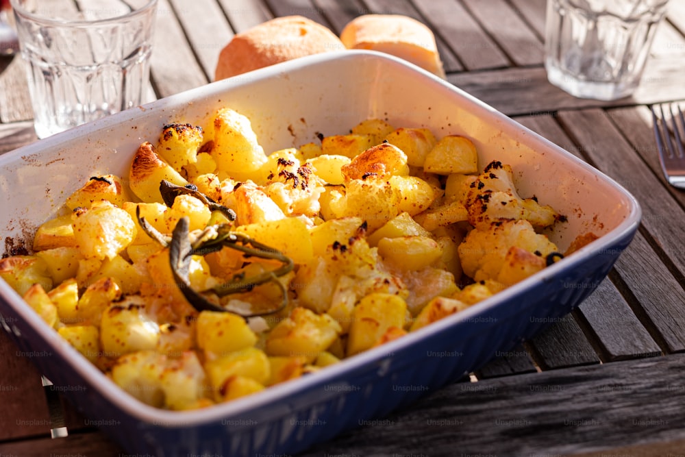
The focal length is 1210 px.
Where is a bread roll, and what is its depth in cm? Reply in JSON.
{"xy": [275, 44], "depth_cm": 83.1}
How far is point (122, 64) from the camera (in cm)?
82.0
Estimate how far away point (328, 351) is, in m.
0.60
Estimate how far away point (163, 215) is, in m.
0.66
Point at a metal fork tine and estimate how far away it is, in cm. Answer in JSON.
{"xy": [666, 133], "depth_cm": 83.0}
